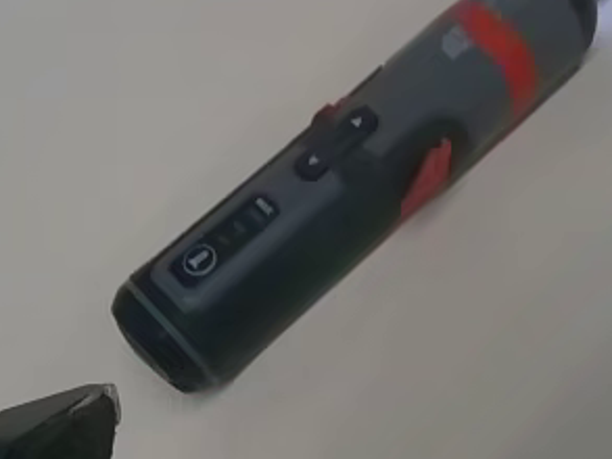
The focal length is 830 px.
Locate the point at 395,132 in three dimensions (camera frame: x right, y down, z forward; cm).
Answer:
(2.3, -2.4, 21.1)

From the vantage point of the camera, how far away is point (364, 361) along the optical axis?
0.207 meters

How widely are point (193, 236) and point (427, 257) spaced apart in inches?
2.44

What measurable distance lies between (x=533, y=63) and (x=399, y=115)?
40 mm

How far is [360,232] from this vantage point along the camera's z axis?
0.693 ft

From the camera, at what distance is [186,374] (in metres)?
0.198

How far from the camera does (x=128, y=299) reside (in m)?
0.201

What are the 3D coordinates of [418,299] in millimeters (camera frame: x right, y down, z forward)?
(29, 19, 214)

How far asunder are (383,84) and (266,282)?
60 millimetres

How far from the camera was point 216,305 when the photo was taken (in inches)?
7.76

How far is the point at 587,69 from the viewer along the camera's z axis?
243mm

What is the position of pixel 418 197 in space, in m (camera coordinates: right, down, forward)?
(0.030, -0.008, 0.218)

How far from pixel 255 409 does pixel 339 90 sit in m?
0.102

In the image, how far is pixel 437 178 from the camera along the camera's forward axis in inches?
8.60

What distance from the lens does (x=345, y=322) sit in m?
0.214

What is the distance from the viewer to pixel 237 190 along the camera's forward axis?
8.48 inches
